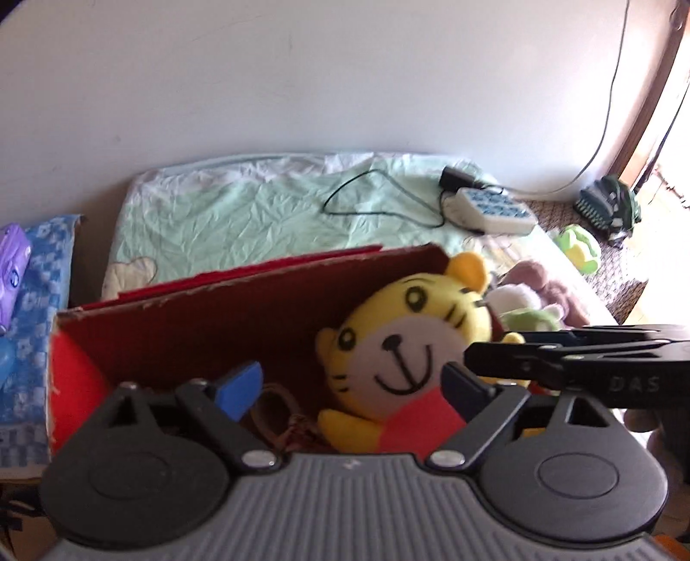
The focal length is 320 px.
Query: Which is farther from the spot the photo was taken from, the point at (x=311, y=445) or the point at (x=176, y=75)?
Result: That would be the point at (x=176, y=75).
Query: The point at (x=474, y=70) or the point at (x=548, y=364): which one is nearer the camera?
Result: The point at (x=548, y=364), by the look of it.
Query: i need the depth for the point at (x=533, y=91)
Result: Somewhere near 0.630 m.
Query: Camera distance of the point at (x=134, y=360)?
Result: It's 0.192 m away.
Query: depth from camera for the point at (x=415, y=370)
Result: Maybe 0.190 m.
